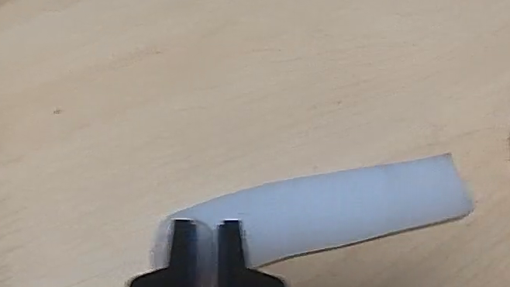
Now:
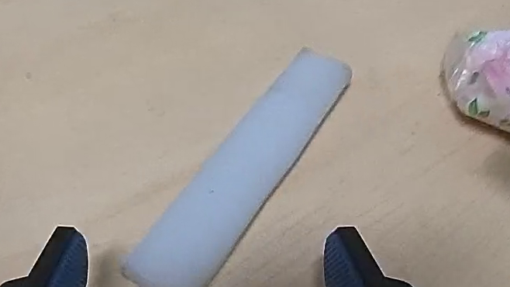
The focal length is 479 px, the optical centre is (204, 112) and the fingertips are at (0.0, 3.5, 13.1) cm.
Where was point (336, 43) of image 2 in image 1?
[395, 90]
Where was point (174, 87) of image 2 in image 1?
[221, 135]
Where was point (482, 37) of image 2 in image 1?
out of view
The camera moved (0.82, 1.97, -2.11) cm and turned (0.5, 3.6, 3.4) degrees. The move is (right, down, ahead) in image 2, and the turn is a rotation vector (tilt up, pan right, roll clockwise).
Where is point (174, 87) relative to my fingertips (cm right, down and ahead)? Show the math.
Same point in image 1: (221, 135)
Lens distortion: small
With the camera's turn undone = (221, 135) rotated by (-0.5, -3.6, -3.4) degrees = (192, 139)
Disparity in y = 139 − 87 = 52 px
Pixels from centre = 139 − 112 = 27 px
Depth = (focal length × move down − pixels from centre × move ahead) ÷ disparity = (479 × 1.97 − 27 × (-2.11)) ÷ 52 = (943.63 − (-56.97)) ÷ 52 = 1000.6 ÷ 52 = 19.2 cm
Right of the camera = (x − centre x) × depth ÷ focal length = (174 − 204) × 19.2 ÷ 479 = -1.2 cm
Down from the camera = (y − centre y) × depth ÷ focal length = (87 − 112) × 19.2 ÷ 479 = -1.0 cm
From the fingertips = (right, down, depth) − fingertips = (-1.2, -1.0, 19.2) − (0.0, 3.5, 13.1) = (-1.2, -4.5, 6.1) cm
Between the fingers? no
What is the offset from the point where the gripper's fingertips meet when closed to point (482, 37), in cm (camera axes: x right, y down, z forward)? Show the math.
Same point in image 1: out of view, so can't triangulate
Depth ≈ 16.8 cm
Right of the camera ≈ 11.2 cm
Down from the camera ≈ -3.0 cm
From the fingertips = (right, down, depth) − fingertips = (11.2, -3.0, 16.8) − (0.0, 3.5, 13.1) = (11.2, -6.5, 3.7) cm
Between the fingers? no
